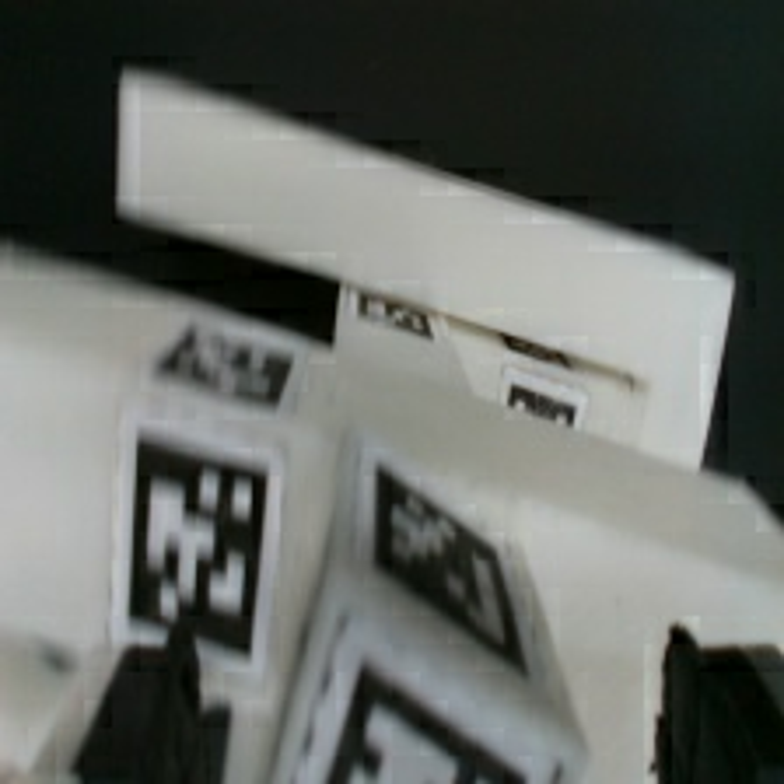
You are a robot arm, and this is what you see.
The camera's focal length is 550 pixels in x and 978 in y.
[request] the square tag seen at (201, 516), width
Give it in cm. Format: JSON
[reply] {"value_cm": 2.4}
